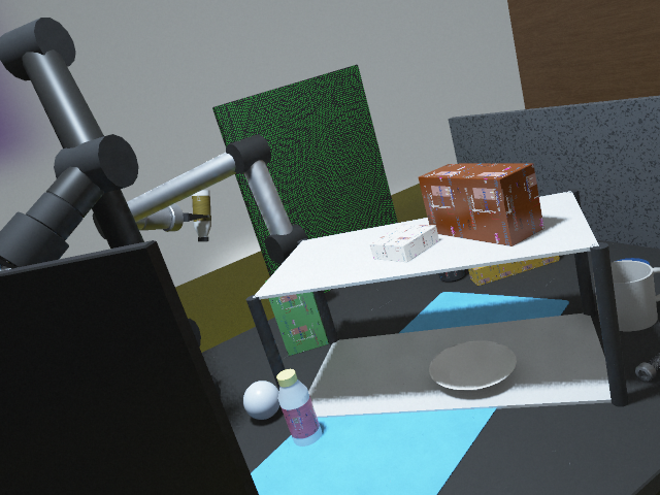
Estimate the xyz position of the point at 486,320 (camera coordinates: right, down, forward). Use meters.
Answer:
(0.310, 0.144, 1.052)

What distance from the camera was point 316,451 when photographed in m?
0.826

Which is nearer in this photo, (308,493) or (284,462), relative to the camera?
(308,493)

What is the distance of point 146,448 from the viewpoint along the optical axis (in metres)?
0.281

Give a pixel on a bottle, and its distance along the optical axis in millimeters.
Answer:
(298,409), 824 millimeters

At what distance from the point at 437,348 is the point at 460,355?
6.9 cm

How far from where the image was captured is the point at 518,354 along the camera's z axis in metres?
0.910

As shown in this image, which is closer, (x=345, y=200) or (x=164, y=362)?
(x=164, y=362)

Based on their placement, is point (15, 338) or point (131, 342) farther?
point (15, 338)

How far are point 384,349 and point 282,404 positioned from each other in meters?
0.291

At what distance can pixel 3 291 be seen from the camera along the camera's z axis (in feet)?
0.878

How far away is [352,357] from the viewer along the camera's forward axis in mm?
1057

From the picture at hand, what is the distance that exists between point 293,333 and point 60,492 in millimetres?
816

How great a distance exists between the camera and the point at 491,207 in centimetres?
75.2

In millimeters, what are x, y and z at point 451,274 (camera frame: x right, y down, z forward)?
(287, 65, 1255)

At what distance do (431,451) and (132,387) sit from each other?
589 mm

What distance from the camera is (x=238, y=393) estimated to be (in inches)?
41.69

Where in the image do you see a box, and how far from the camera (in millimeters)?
(404, 242), 806 millimeters

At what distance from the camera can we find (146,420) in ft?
0.896
